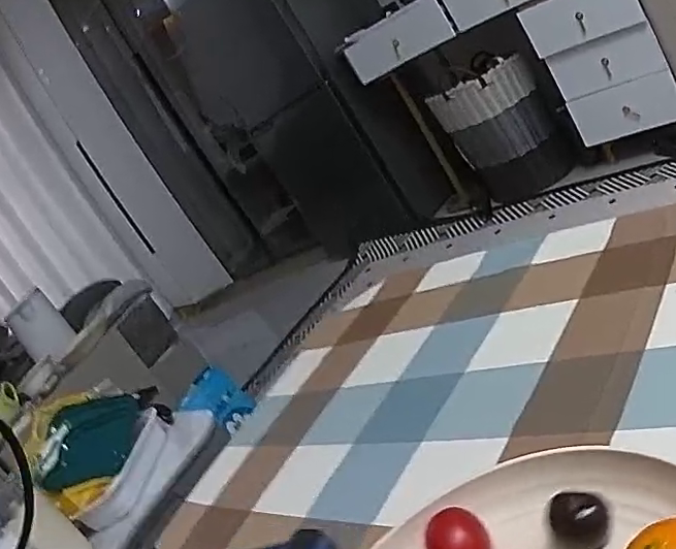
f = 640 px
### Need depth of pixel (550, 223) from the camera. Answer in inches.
about 66.4in

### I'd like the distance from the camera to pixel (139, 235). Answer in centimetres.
about 357.5cm

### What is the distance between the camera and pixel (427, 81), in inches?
about 86.3in

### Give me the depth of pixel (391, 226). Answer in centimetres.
about 237.4cm

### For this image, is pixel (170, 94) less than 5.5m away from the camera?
yes

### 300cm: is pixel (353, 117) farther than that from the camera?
no

